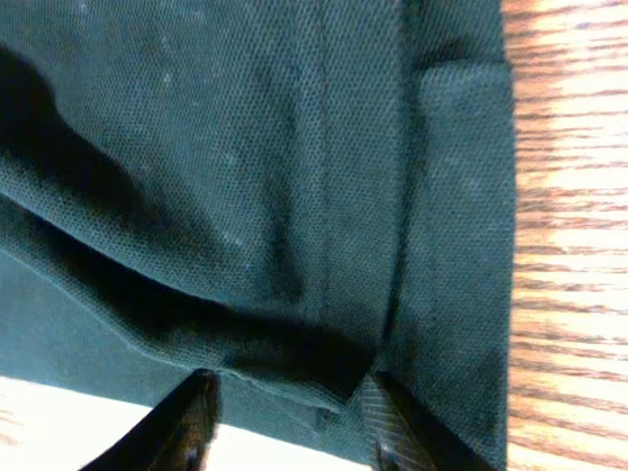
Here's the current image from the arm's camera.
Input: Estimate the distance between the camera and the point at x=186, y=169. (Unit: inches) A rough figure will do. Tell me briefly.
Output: Somewhere near 4 in.
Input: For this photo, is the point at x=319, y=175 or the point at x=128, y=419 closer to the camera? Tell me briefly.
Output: the point at x=319, y=175
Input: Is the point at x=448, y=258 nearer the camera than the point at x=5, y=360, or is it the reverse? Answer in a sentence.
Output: The point at x=448, y=258 is the nearer one.
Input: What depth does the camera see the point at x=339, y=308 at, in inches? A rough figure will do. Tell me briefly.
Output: Close to 4 in.
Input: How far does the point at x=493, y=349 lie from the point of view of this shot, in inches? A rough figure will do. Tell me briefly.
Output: Roughly 4 in from the viewpoint.
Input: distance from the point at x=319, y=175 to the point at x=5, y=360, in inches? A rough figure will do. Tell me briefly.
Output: Straight line: 7 in.
